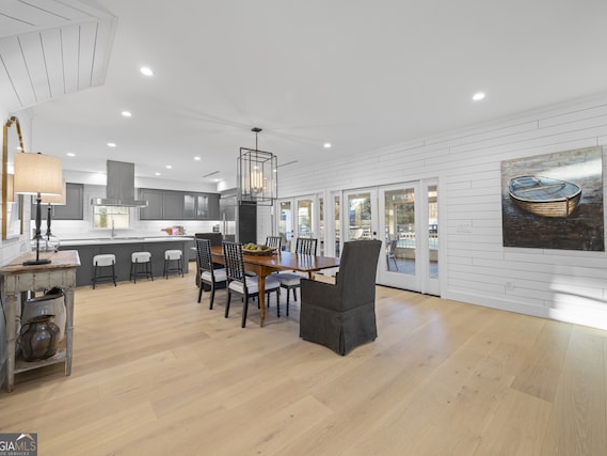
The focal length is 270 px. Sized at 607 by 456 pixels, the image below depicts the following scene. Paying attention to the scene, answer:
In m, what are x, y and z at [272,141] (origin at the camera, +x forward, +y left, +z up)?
(4.70, 0.54, 1.52)

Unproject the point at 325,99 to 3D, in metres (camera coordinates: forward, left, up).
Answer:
(3.16, -0.27, 1.52)

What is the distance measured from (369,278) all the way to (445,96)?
228 centimetres

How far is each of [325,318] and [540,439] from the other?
161cm

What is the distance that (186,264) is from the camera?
662 cm

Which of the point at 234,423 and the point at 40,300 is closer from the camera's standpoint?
the point at 234,423

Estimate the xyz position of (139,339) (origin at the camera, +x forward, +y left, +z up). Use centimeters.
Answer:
(288, 174, -118)

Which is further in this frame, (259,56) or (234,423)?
(259,56)

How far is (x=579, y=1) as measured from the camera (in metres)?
1.74

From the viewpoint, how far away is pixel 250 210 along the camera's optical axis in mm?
8338

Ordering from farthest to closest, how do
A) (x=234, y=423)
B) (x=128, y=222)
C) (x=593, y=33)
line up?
(x=128, y=222) > (x=593, y=33) > (x=234, y=423)

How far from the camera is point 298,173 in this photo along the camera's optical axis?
693 cm

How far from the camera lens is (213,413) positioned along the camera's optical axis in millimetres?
1731

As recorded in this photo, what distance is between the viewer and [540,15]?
1.85m

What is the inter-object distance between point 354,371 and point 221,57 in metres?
2.92

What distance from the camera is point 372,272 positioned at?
8.97 ft

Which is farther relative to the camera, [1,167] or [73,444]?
[1,167]

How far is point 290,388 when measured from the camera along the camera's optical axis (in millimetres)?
1971

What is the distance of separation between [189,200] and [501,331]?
8.76 m

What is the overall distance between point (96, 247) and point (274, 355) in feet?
16.2

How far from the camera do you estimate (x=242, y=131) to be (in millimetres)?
4220

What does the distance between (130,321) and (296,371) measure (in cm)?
240

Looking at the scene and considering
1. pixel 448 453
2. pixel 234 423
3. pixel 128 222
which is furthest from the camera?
pixel 128 222
